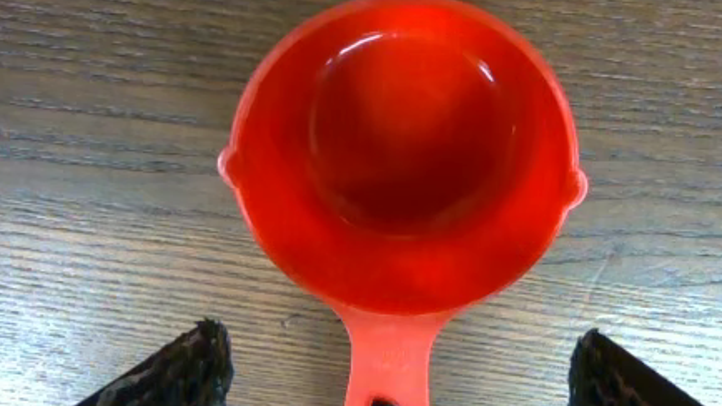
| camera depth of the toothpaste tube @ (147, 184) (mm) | no toothpaste tube in view |
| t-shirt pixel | not visible |
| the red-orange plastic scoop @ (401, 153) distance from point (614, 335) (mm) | 69 |
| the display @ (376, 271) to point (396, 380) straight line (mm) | not in this picture |
